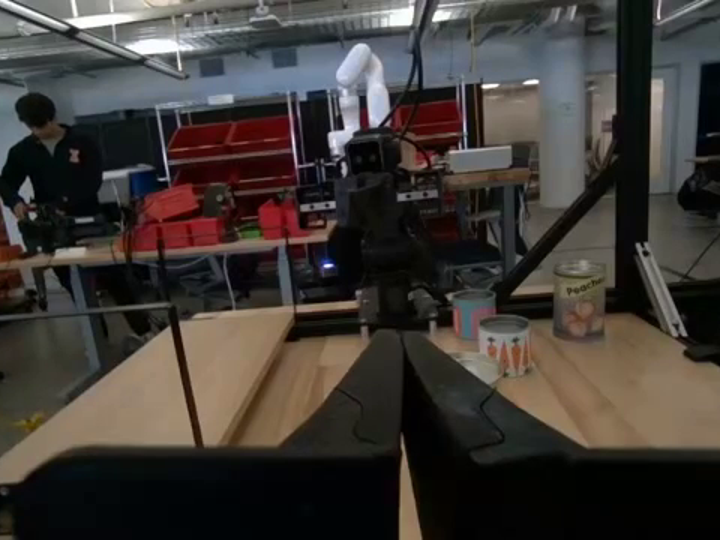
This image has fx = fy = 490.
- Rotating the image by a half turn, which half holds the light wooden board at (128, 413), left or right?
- Right.
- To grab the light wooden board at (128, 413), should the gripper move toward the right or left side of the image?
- Left.
